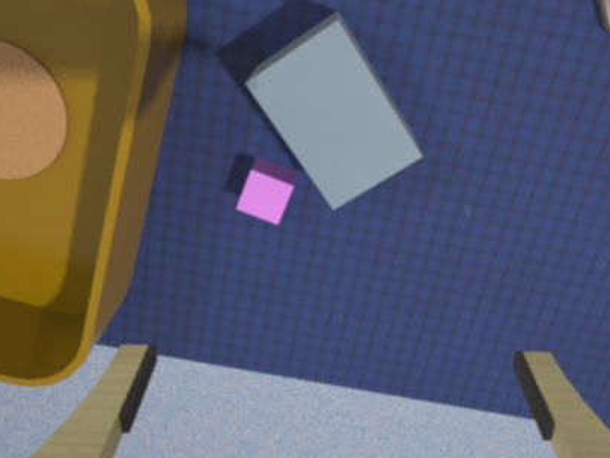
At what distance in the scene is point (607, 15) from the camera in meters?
0.35

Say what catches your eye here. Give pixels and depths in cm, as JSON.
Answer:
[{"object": "block", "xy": [335, 112], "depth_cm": 33.4}, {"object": "cube", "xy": [267, 190], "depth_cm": 38.4}]

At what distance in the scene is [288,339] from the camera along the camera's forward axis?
46.0 centimetres

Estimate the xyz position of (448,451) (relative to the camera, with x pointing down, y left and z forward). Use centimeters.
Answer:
(57.3, -36.9, 161.3)

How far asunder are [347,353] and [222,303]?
0.324 feet

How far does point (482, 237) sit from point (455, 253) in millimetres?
21

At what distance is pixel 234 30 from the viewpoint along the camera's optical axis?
0.37 meters

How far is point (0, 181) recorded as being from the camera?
41.7cm

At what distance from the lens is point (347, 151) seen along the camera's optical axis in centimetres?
34.2

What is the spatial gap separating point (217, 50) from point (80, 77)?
8.6 centimetres

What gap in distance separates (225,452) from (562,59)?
58.82 inches

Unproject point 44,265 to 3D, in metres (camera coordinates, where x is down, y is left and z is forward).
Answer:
(0.026, 0.181, 0.441)

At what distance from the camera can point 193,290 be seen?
446mm

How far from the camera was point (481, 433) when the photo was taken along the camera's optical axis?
1.58 meters

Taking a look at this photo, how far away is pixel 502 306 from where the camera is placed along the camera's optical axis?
0.44 meters
